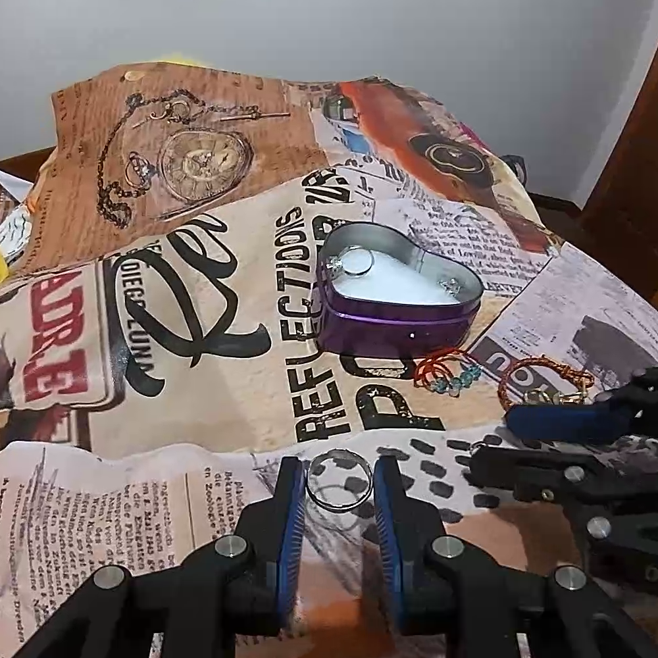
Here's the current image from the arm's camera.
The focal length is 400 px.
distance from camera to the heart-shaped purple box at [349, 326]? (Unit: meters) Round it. 0.20 meters
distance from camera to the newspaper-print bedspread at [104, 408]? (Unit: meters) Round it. 0.18 meters
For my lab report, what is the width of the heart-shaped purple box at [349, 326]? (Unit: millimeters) 91 millimeters
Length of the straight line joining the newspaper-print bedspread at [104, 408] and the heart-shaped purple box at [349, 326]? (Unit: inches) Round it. 5 inches
